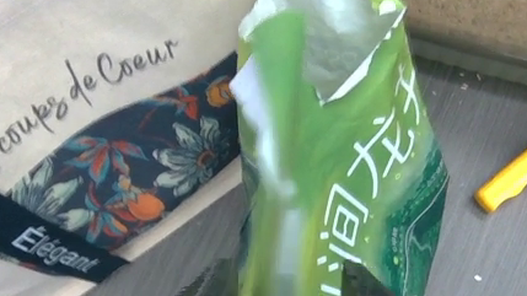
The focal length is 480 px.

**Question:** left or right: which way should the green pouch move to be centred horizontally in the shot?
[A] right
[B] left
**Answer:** B

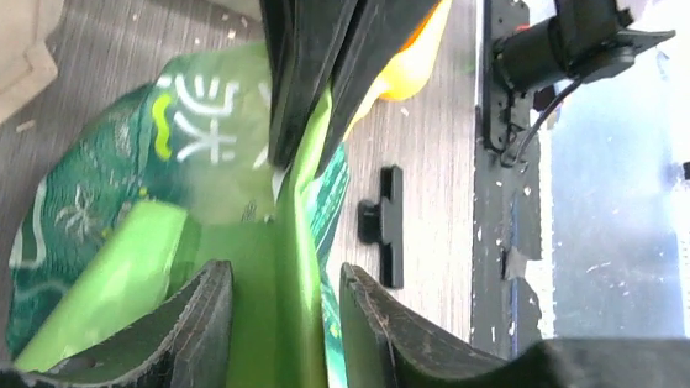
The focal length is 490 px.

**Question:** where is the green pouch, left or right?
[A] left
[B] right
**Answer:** A

